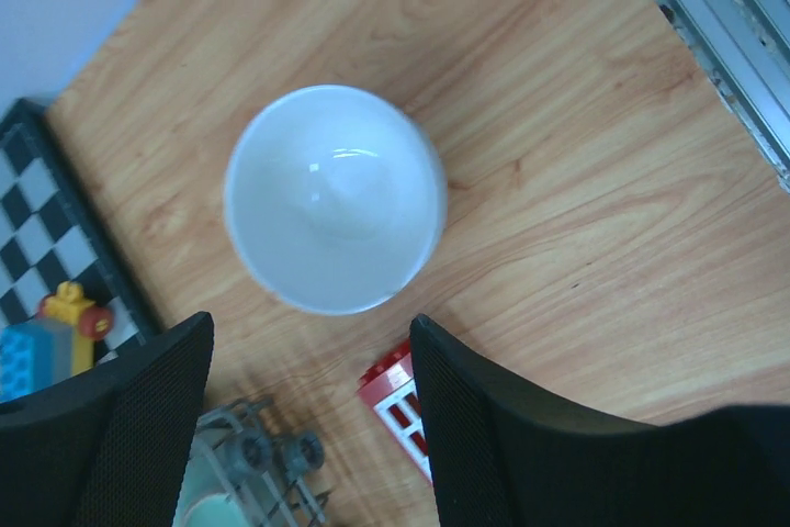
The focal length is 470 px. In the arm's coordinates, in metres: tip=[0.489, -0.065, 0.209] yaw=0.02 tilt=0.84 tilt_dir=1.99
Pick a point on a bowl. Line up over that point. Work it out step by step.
Bowl: pixel (335, 189)
Where the gripper would land: (397, 279)
Offset right in the picture ≈ -0.055 m
Offset up in the picture ≈ 0.048 m
Picture right, in the arm's axes = (cos(yaw), sin(yaw)) = (cos(0.02), sin(0.02)) = (1.000, 0.020)
Picture up, in the arm's axes = (-sin(yaw), cos(yaw)) = (-0.020, 1.000)
Move = offset right × picture right + offset up × picture up = -0.055 × (1.000, 0.020) + 0.048 × (-0.020, 1.000) = (-0.056, 0.047) m
Target = tip + move = (0.489, -0.065) + (-0.056, 0.047) = (0.433, -0.018) m
Distance to move = √((-0.056)² + 0.047²) = 0.073 m
Lined up before moving (within 0.02 m)? 0.073 ≥ 0.02, so no
